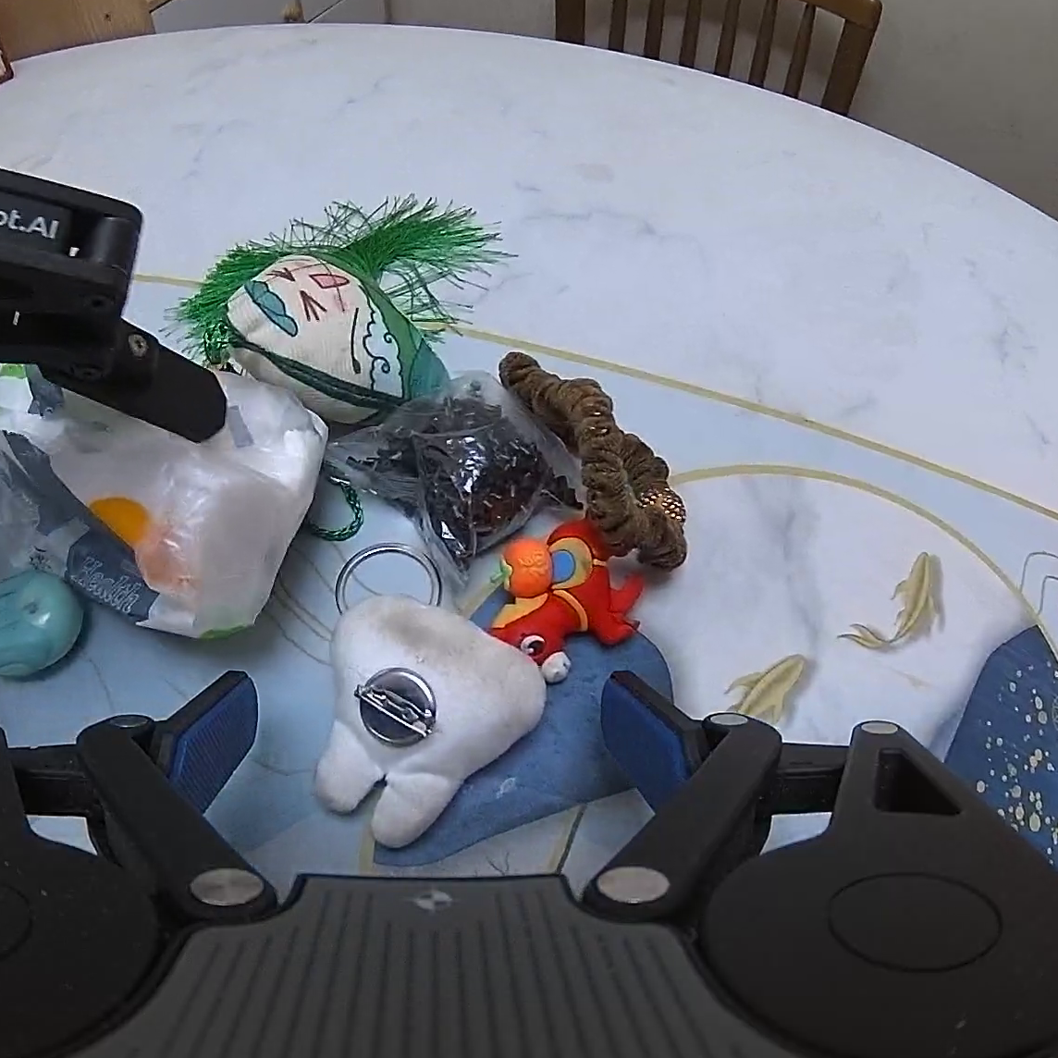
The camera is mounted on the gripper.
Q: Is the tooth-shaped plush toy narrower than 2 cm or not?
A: Nope
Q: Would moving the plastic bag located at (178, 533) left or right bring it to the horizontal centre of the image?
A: Right
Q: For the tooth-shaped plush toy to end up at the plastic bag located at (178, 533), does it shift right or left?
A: Left
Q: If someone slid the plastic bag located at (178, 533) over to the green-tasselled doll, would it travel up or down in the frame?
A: Up
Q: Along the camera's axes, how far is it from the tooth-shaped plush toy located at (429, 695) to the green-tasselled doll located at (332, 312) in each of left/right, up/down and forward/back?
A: Left by 2.8 cm / up by 10.0 cm / forward by 4.2 cm
